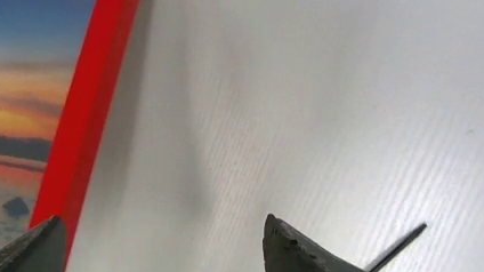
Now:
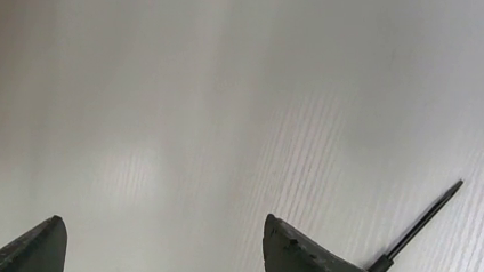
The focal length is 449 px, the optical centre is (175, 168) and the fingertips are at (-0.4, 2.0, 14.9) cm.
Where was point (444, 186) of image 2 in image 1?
[410, 228]
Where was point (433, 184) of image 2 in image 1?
[401, 225]
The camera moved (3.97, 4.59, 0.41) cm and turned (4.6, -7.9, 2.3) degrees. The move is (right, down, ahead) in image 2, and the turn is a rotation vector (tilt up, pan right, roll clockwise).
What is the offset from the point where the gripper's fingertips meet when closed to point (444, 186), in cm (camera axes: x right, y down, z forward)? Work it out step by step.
Match in image 1: (410, 228)
Lens distortion: small
Corrected for the turn = (410, 228) rotated by (-4.6, 7.9, -2.3) degrees = (503, 260)
Disparity in y = 260 − 186 = 74 px
Pixels from centre = 260 − 168 = 92 px
Depth = (focal length × move down − pixels from centre × move ahead) ÷ disparity = (449 × 4.59 − 92 × 0.41) ÷ 74 = (2060.91 − 37.72) ÷ 74 = 2023.19 ÷ 74 = 27.3 cm
Right of the camera ≈ 16.6 cm
Down from the camera ≈ 1.1 cm
Offset = (right, down, depth) − fingertips = (16.6, 1.1, 27.3) − (-0.4, 2.0, 14.9) = (17.0, -0.9, 12.4) cm
Would closing now pinch that exact spot? no
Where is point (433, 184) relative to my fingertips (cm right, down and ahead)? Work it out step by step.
Match in image 1: (401, 225)
Lens distortion: small
Corrected for the turn = (401, 225) rotated by (-4.6, 7.9, -2.3) degrees = (492, 257)
Disparity in y = 257 − 184 = 73 px
Pixels from centre = 257 − 168 = 89 px
Depth = (focal length × move down − pixels from centre × move ahead) ÷ disparity = (449 × 4.59 − 89 × 0.41) ÷ 73 = (2060.91 − 36.49) ÷ 73 = 2024.42 ÷ 73 = 27.7 cm
Right of the camera ≈ 16.1 cm
Down from the camera ≈ 1.0 cm
Offset = (right, down, depth) − fingertips = (16.1, 1.0, 27.7) − (-0.4, 2.0, 14.9) = (16.5, -1.0, 12.8) cm
Would closing now pinch that exact spot? no
